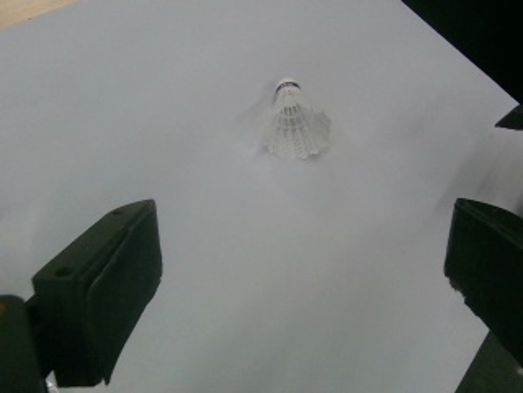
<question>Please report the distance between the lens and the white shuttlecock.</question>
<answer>The estimated depth of the white shuttlecock from the camera is 350 mm.</answer>
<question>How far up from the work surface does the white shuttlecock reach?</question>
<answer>The white shuttlecock stands 30 mm high.</answer>
